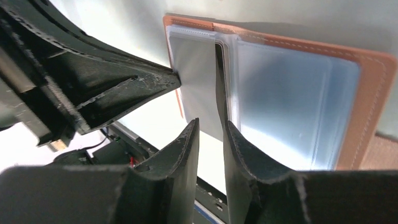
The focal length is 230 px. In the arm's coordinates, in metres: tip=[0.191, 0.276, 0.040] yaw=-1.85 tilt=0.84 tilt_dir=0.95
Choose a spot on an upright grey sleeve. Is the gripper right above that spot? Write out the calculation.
Upright grey sleeve: at (195, 78)
Going straight down, the gripper lands at: (235, 108)
Offset right in the image ~ -0.041 m
Offset up in the image ~ 0.007 m
Image right, in the arm's axes = (cos(yaw), sin(yaw)) = (cos(-1.85), sin(-1.85)) = (-0.276, -0.961)
Image up, in the arm's axes = (-sin(yaw), cos(yaw)) = (0.961, -0.276)
Move = offset right * image right + offset up * image up = -0.041 * (-0.276, -0.961) + 0.007 * (0.961, -0.276) = (0.018, 0.037) m
Goal = tip + move = (0.191, 0.276) + (0.018, 0.037) = (0.209, 0.313) m
Length of the move = sqrt(0.018**2 + 0.037**2) = 0.041 m
Lined up (within 0.02 m)? 0.041 >= 0.02, so no
